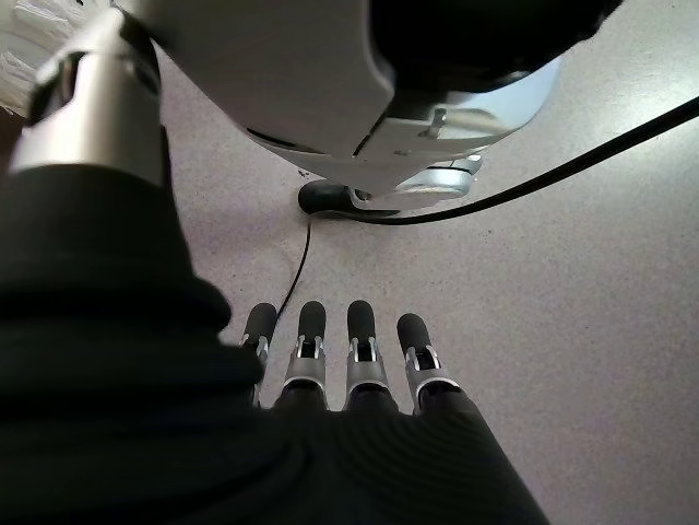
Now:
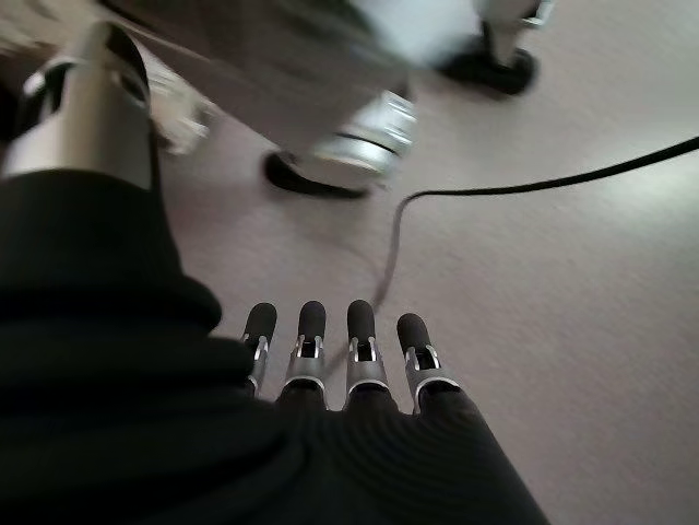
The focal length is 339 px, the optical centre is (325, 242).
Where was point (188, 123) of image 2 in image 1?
hidden
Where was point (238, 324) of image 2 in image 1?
hidden
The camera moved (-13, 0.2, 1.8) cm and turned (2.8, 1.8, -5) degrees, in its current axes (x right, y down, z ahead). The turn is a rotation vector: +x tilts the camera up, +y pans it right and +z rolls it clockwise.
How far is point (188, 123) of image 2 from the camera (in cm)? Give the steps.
Same point in image 1: hidden, so can't triangulate
Depth ~ 57.4 cm
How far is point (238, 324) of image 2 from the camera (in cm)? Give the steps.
Same point in image 1: hidden, so can't triangulate
Depth ~ 59.5 cm
